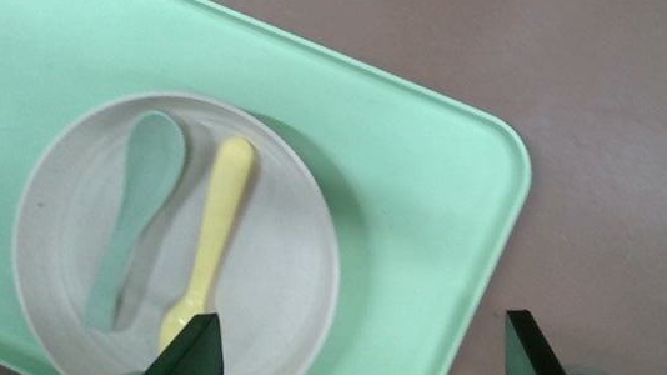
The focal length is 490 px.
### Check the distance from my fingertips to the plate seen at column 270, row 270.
15.1 centimeters

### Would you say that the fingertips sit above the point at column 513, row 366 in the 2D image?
yes

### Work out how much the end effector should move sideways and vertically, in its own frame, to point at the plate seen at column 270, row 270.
6.6 centimeters left / 3.1 centimeters down

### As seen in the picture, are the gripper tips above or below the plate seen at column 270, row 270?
below

